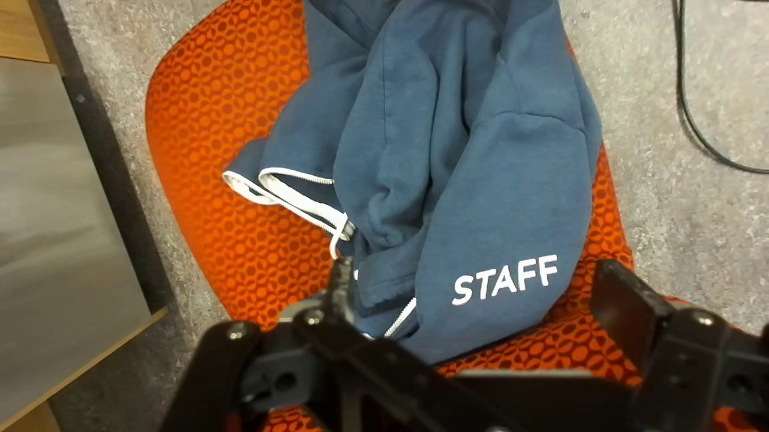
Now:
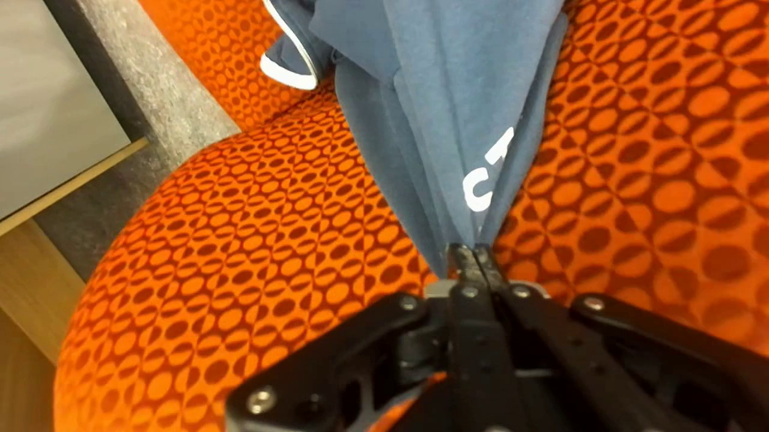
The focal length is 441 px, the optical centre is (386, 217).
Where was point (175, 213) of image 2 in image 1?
out of view
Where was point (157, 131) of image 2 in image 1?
[179, 301]
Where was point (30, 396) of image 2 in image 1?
out of view
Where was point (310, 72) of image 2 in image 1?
hidden
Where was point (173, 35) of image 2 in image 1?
[216, 283]
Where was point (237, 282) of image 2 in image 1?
out of view
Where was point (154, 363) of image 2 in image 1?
out of view
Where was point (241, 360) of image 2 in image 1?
out of view
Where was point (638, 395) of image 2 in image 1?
on the gripper
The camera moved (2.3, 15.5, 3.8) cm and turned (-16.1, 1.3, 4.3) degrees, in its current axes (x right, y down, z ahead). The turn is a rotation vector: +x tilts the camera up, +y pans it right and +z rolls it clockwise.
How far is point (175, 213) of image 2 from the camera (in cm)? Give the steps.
Match in image 1: out of view, so can't triangulate
Depth ≈ 31.3 cm
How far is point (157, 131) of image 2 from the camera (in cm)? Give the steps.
Match in image 1: (179, 301)
Lens distortion: small
Corrected for the turn = (179, 301) rotated by (16.1, -1.3, -4.3) degrees = (173, 192)
Parallax in y = 192 - 131 = 61 px
Pixels from centre = 192 - 217 = -25 px
Depth = (focal length × move down - pixels from centre × move ahead) / parallax = (441 × 15.5 - (-25) × 3.8) / 61 = (6835.5 - (-95)) / 61 = 6930.5 / 61 = 113.6 cm
